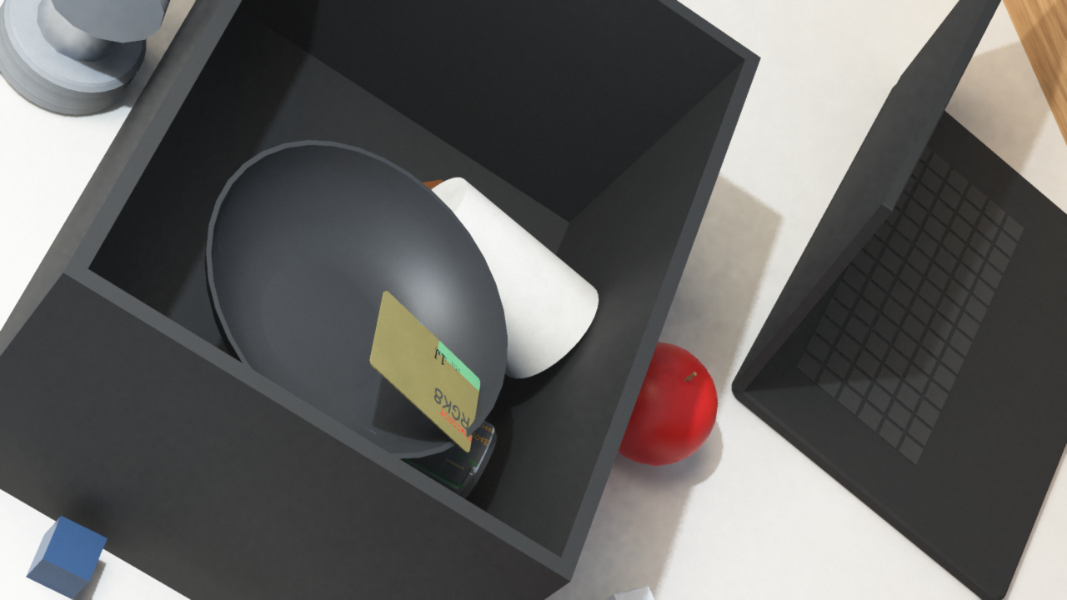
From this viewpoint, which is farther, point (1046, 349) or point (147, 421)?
point (1046, 349)

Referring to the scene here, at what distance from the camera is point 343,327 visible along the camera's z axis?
4.408 ft

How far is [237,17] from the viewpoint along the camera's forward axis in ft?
5.124

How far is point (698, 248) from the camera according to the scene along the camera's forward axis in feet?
5.502

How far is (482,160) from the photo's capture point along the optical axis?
1.604m

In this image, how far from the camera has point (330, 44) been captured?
5.133ft

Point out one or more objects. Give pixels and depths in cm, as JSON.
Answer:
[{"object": "card", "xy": [425, 371], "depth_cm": 129.6}, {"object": "laptop", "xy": [928, 329], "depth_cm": 173.7}]

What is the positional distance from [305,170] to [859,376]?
1.667 ft

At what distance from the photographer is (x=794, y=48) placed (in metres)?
1.819

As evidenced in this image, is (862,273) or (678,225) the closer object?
(678,225)

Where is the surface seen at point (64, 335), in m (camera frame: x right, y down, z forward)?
(-0.235, 0.018, 1.197)

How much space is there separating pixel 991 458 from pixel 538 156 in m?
0.406

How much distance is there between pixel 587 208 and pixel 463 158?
3.54 inches

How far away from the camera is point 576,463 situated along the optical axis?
1296mm

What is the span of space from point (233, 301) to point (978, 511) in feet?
2.058

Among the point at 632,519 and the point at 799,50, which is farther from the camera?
the point at 799,50

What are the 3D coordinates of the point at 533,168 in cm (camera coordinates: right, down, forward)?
(0.0, -8.8, 159.4)

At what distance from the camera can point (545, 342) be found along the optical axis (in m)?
1.413
